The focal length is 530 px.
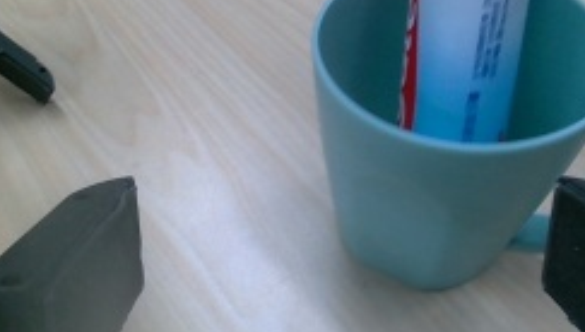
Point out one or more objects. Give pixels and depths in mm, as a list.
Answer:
- teal mug (458,167): 135 mm

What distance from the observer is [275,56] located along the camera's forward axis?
30.6cm

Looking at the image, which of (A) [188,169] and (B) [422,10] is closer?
(B) [422,10]

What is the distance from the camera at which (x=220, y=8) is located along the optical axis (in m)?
0.34

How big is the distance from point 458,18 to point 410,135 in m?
0.04

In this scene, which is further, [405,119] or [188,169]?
[188,169]

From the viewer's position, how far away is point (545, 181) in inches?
5.81

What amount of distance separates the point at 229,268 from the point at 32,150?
132 millimetres

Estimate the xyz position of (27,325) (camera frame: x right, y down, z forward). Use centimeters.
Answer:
(-3.3, 2.0, 6.4)

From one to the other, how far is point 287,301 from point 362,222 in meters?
0.05

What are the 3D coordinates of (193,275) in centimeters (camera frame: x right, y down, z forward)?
(-4.2, 4.7, 22.3)

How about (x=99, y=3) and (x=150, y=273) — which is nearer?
(x=150, y=273)

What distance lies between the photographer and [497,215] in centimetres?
15.8

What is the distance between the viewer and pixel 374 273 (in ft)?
0.72

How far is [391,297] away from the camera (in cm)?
21.1

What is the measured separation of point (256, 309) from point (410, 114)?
10.0cm

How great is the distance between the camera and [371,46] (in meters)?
0.19

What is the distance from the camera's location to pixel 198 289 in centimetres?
21.9
